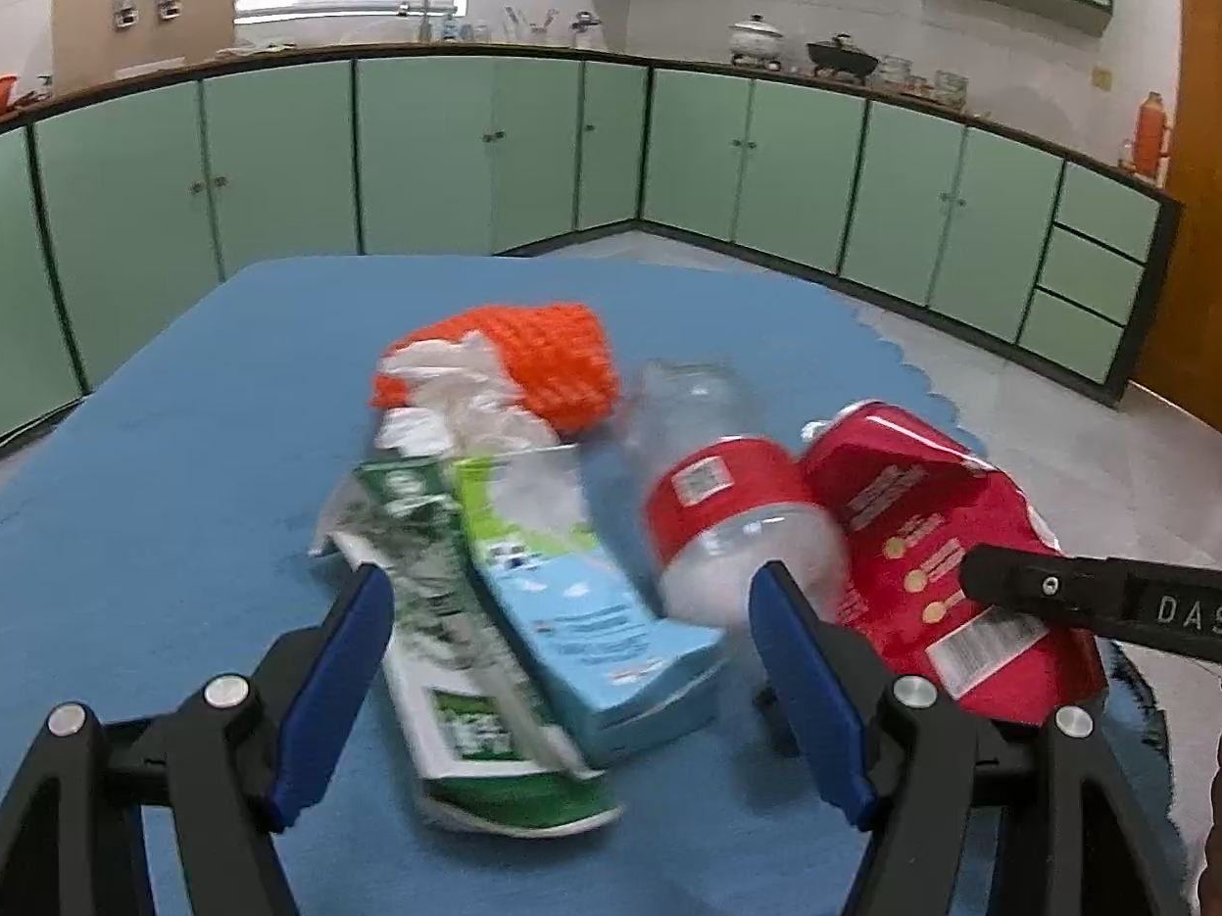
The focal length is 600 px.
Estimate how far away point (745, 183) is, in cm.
215.9
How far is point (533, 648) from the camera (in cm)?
15.5
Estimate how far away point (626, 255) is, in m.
2.242
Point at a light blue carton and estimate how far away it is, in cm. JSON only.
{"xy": [630, 680], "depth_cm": 14.5}
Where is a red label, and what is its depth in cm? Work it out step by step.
Location: (723, 481)
Edges: (646, 522), (793, 461)
Size in the image = sqrt((793 - 646)**2 + (522 - 461)**2) = 159 px
Actual size ~ 5.2 cm
Distance = focal length * actual size / size in the image = 600 * 5.2 / 159 = 19.6 cm
